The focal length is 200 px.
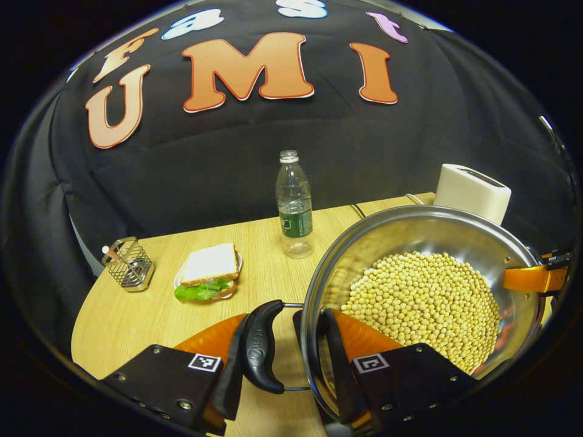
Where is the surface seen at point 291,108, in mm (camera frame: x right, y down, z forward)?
(3, -330, 439)

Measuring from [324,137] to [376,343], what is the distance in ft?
1.790

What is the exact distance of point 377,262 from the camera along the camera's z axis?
0.641 ft

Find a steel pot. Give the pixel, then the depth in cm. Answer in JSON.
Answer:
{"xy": [413, 233], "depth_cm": 19.1}

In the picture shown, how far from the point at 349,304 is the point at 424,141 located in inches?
28.79

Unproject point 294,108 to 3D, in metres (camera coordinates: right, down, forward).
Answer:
(0.009, -0.331, 0.438)

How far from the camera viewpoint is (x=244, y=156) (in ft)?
1.632

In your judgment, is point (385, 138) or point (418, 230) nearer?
point (418, 230)

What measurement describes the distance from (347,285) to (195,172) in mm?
509

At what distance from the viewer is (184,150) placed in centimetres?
44.6

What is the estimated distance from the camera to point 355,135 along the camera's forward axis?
513 millimetres

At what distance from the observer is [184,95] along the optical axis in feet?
1.140

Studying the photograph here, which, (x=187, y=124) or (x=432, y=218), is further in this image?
(x=187, y=124)

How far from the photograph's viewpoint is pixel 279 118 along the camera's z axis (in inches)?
17.73

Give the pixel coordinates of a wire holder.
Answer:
(129, 264)

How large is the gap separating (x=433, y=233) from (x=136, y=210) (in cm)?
76.1

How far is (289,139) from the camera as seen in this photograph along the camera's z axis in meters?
0.492

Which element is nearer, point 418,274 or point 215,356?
point 215,356

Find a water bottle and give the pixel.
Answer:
[294,206]

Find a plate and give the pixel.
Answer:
(239, 259)

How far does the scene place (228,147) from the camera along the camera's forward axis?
0.470 m
